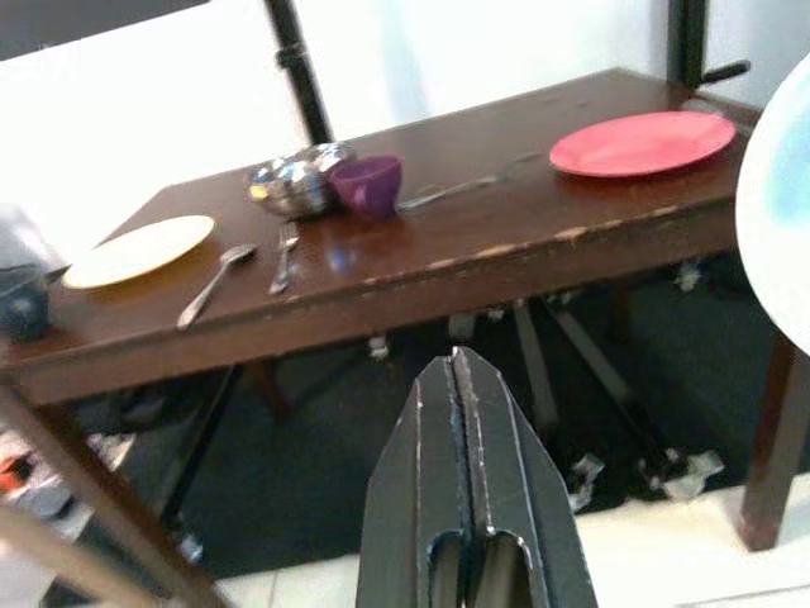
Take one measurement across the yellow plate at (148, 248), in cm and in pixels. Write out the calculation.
Physical size ≈ 21.3 cm
Opposite edges: (62, 283), (214, 222)
Size in pixels = sqrt((214 - 62)^2 + (283 - 222)^2) = 164 px
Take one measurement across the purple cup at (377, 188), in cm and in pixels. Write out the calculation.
Physical size ≈ 8.3 cm
Opposite edges: (337, 195), (401, 184)
Size in pixels = sqrt((401 - 337)^2 + (195 - 184)^2) = 65 px
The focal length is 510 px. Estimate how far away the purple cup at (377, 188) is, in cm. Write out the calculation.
Depth = focal length * physical size / size in pixels = 510 * 8.3 / 65 = 65.1 cm
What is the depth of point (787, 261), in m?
0.206
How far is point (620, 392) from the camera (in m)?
0.995
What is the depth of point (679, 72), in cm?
112.0
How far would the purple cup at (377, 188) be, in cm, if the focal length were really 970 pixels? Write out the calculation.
Depth = focal length * physical size / size in pixels = 970 * 8.3 / 65 = 123.9 cm
